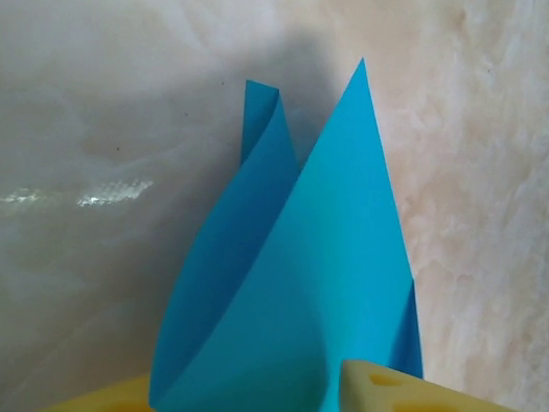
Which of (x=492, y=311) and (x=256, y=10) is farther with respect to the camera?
(x=492, y=311)

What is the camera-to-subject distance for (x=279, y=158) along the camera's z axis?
0.109 m

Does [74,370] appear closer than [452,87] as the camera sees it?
Yes

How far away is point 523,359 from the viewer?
0.907ft

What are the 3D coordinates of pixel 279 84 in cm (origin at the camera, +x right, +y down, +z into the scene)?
(0.1, -3.2, 11.1)

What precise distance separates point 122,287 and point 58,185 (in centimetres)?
2.4

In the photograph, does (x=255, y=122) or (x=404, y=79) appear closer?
(x=255, y=122)

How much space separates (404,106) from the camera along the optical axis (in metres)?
0.152

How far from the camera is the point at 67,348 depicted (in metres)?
0.079

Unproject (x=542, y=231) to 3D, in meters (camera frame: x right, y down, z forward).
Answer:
(0.183, 0.017, 0.277)

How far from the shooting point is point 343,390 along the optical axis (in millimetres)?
87

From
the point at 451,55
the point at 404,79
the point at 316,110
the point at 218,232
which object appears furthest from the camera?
the point at 451,55

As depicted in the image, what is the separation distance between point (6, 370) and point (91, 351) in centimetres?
1.5

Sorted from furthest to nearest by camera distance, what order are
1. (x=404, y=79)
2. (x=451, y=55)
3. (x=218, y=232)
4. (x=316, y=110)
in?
1. (x=451, y=55)
2. (x=404, y=79)
3. (x=316, y=110)
4. (x=218, y=232)

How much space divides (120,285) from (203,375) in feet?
0.089

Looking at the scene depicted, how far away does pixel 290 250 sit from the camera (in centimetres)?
9.3

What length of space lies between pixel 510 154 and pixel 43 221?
0.232 meters

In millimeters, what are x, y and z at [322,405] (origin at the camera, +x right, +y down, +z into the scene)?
(12, 49, 99)

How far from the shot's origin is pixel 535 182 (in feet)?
0.852

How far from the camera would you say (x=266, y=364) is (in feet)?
0.276

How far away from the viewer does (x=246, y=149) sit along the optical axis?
4.13 inches

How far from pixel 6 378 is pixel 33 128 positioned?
0.148 ft

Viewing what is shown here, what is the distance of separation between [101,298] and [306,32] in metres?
0.087
